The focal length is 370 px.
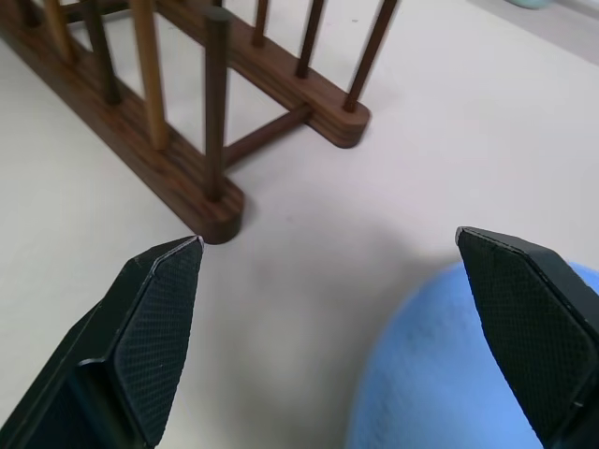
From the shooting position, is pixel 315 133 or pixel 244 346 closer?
pixel 244 346

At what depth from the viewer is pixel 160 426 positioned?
0.07m

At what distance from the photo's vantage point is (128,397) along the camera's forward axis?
61 mm

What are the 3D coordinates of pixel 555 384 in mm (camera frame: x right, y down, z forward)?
(46, 29, 65)

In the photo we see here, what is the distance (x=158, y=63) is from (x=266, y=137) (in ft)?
0.23

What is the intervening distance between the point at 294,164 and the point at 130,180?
0.09 meters

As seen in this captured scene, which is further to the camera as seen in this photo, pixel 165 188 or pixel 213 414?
pixel 165 188

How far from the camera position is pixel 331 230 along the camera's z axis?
18.3 cm

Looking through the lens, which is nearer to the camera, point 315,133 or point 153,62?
point 153,62

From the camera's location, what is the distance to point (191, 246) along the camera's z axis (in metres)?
0.09

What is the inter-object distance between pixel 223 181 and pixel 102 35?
83 mm

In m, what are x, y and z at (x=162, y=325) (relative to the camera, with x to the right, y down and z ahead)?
(-0.027, 0.020, 0.074)

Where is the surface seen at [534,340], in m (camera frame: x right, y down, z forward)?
(0.046, 0.022, 0.070)

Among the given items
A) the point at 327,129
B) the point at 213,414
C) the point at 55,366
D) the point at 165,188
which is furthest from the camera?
the point at 327,129

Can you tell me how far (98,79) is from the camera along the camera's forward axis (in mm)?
193

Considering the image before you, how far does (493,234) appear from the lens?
0.09 metres

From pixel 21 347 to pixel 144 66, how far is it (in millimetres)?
112

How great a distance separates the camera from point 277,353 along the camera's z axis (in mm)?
144

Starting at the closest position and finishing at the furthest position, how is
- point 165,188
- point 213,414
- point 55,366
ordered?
1. point 55,366
2. point 213,414
3. point 165,188

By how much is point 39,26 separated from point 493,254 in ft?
0.84

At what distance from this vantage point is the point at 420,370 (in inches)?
5.56

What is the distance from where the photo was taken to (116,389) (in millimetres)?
59

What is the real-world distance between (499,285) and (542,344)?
1.7cm
